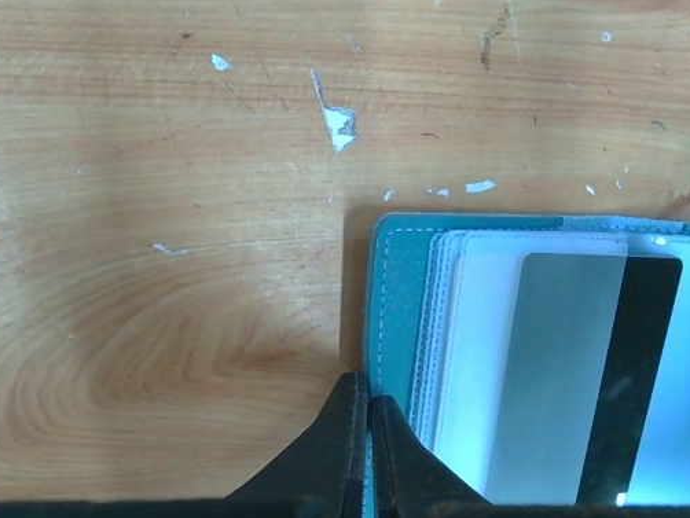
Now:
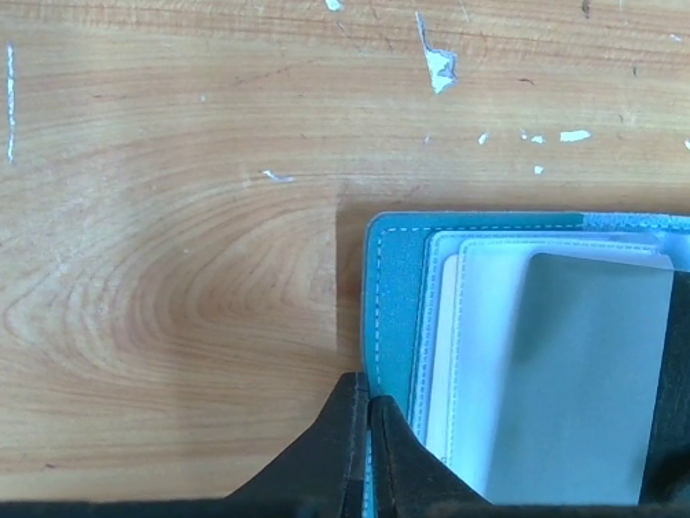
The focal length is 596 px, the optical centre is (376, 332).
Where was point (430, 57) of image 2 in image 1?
[329, 115]
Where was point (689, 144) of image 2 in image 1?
[589, 188]
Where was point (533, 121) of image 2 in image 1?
[439, 175]
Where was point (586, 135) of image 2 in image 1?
[491, 185]
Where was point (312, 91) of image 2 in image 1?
[203, 157]
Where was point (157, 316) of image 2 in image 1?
[43, 409]
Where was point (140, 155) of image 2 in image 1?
[9, 238]
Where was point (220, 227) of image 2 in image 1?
[109, 308]
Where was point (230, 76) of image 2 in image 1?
[108, 145]
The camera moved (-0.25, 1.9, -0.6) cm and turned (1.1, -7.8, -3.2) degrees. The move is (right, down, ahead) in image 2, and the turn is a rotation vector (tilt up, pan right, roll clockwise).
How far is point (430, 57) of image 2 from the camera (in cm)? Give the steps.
Match in image 1: (329, 115)
Lens distortion: small
With the camera's turn undone = (329, 115) rotated by (-1.1, 7.8, 3.2) degrees = (422, 128)
Shift in y = 128 - 57 = 71 px
Pixels from centre = 128 - 332 = -204 px
Depth = (focal length × move down - pixels from centre × move ahead) / shift = (596 × 1.9 - (-204) × (-0.6)) / 71 = (1132.4 - 122.4) / 71 = 1010 / 71 = 14.2 cm
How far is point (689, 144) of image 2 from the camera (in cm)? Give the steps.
Match in image 1: (589, 188)
Lens distortion: small
With the camera's turn undone = (589, 188) rotated by (-1.1, 7.8, 3.2) degrees = (693, 207)
Shift in y = 207 - 144 = 63 px
Pixels from centre = 207 - 332 = -125 px
Depth = (focal length × move down - pixels from centre × move ahead) / shift = (596 × 1.9 - (-125) × (-0.6)) / 63 = (1132.4 - 75) / 63 = 1057.4 / 63 = 16.8 cm
